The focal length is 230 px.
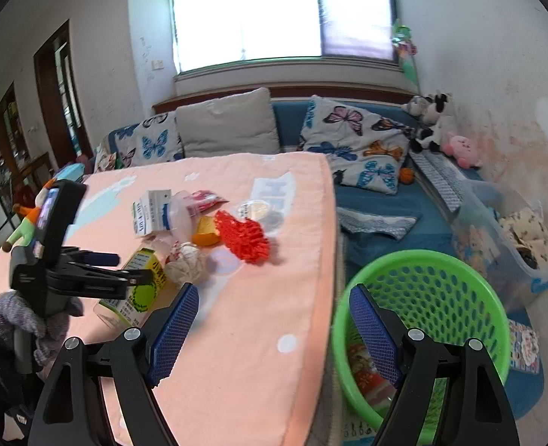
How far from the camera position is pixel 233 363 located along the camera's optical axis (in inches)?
8.25

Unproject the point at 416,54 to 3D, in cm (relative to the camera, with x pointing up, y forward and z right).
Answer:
(112.2, 101.8, 94.9)

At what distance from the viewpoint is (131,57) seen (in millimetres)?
1152

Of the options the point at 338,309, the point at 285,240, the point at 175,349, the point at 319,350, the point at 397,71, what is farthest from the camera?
the point at 397,71

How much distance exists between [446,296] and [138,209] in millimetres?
510

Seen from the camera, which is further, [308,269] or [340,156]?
[340,156]

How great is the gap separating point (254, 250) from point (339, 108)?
3.513 feet

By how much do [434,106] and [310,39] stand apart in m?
1.254

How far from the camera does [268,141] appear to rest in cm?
120.2

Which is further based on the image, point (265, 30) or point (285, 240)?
point (265, 30)

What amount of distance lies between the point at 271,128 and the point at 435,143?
872 mm

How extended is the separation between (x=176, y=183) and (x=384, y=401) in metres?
0.621

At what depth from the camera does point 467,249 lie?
0.562 meters

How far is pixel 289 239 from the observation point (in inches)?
14.05

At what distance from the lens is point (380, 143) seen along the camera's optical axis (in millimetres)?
1060

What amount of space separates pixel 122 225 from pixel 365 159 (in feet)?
3.434

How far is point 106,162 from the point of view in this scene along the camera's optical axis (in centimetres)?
142.3

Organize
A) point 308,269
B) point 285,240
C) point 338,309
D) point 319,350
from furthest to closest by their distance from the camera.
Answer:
point 285,240, point 308,269, point 338,309, point 319,350

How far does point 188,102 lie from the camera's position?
154.1 cm

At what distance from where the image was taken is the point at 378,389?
0.228 m

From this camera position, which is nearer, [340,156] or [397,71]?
[340,156]

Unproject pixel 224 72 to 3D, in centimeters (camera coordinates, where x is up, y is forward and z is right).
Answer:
(131.1, 168.4, -43.0)

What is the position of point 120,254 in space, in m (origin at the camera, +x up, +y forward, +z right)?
(-0.057, 0.354, -0.281)
